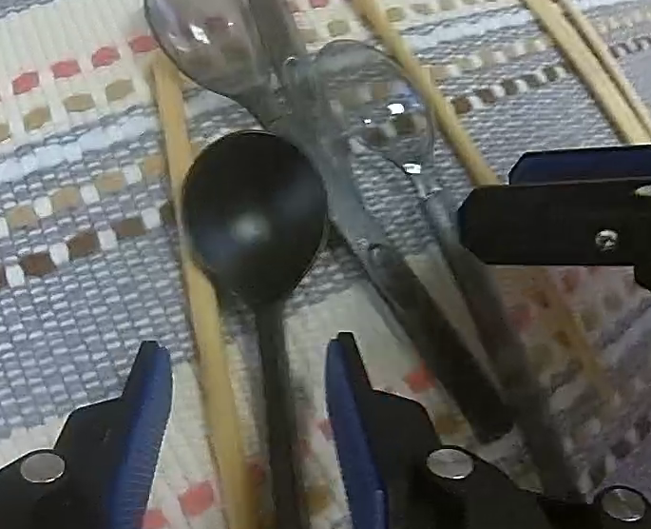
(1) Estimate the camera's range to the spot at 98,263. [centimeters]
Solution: 14.0 cm
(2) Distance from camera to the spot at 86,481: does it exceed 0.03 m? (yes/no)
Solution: yes
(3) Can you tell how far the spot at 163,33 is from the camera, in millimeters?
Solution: 155 mm
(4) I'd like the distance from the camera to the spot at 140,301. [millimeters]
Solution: 140 mm
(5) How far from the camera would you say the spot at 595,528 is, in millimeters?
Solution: 73 mm
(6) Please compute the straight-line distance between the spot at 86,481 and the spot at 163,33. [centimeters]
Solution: 12.8 cm
